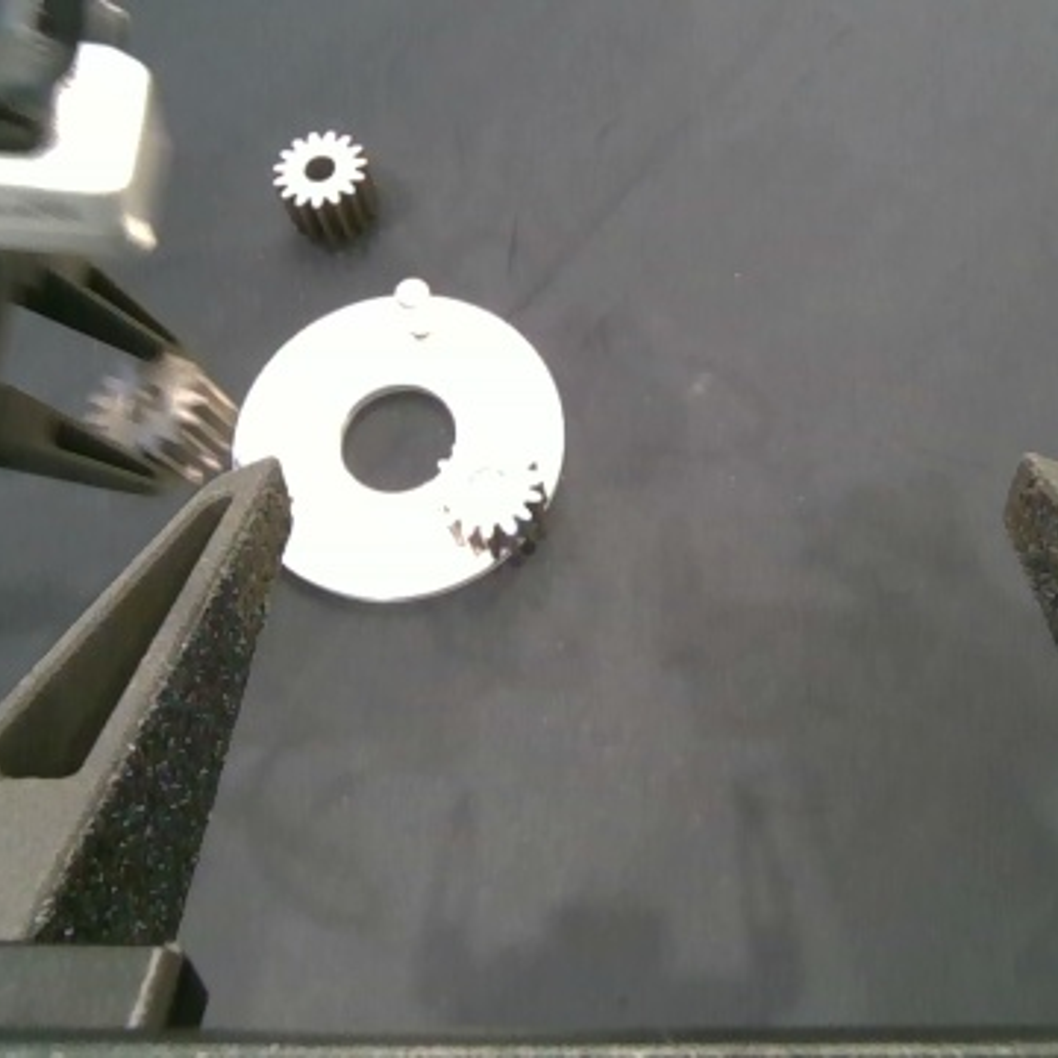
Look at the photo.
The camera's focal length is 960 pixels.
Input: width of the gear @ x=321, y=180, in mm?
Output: 39
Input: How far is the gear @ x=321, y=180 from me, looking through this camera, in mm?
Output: 439
